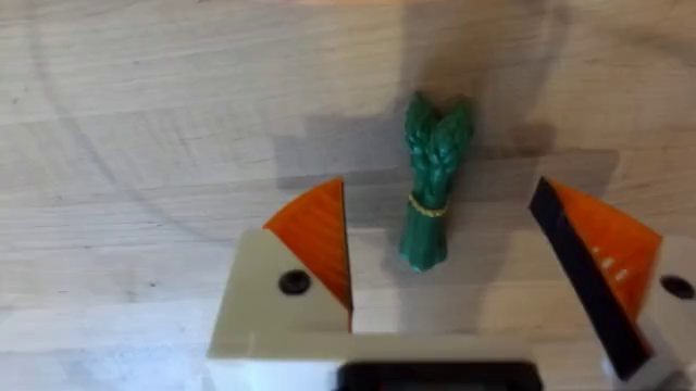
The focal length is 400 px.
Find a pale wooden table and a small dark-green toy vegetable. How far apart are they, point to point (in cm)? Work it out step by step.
Pale wooden table: pixel (132, 129), depth ≈ 20.8 cm
Small dark-green toy vegetable: pixel (434, 181), depth ≈ 18.7 cm
Difference across the image ≈ 15.6 cm
Depth difference = 20.8 - 18.7 = 2.1 cm
Straight-line distance = √(difference across the image² + depth difference²) = √(15.6² + 2.1²) = 15.7 cm
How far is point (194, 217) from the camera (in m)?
0.23
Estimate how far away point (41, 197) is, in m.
0.23
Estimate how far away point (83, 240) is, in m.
0.25
